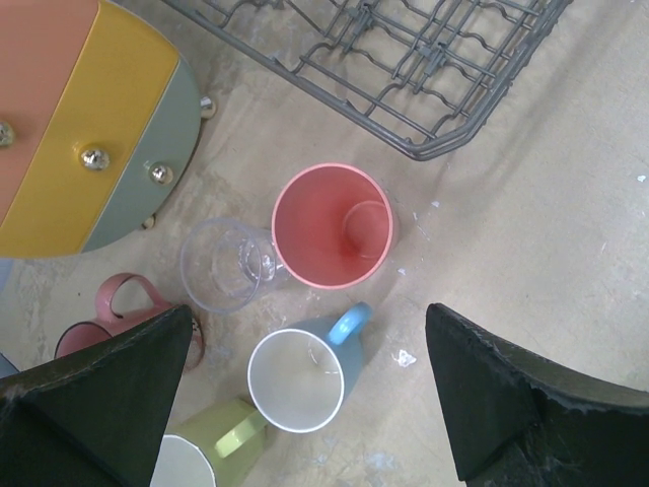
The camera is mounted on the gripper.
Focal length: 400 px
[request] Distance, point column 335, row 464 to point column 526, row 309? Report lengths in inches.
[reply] Just about 9.8 in.
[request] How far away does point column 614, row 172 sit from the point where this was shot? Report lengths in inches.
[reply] The camera is 12.8 in from point column 614, row 172.
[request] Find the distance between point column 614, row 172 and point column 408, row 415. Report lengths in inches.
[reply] Around 11.2 in, point to point.
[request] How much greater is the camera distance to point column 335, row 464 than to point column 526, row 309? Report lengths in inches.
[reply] That's about 2.4 in.
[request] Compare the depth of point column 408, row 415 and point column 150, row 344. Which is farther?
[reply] The farther one is point column 408, row 415.
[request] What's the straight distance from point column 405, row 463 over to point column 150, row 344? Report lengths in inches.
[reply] They're about 14.0 in apart.
